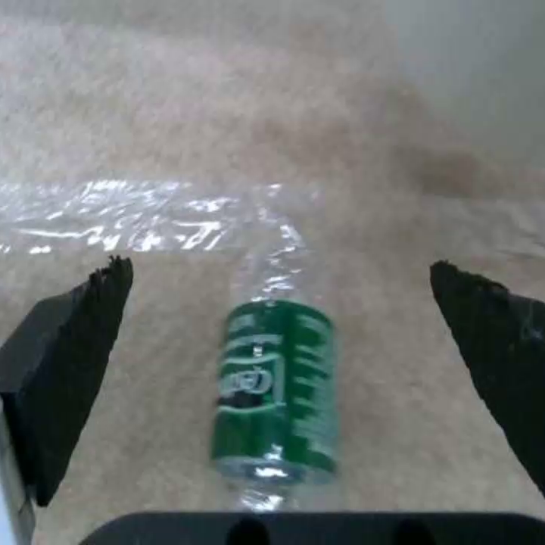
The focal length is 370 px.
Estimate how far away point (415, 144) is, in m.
0.334
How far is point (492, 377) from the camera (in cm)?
9.5
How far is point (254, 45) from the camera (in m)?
0.366
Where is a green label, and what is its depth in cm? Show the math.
Position in the image: (275, 378)
Opposite edges: (218, 378), (334, 388)
Apparent span = √((334 - 218)² + (388 - 378)²) = 116 px
Real span ≈ 5.4 cm
Distance from the camera = focal length × real span / apparent span = 370 × 5.4 / 116 = 17.2 cm
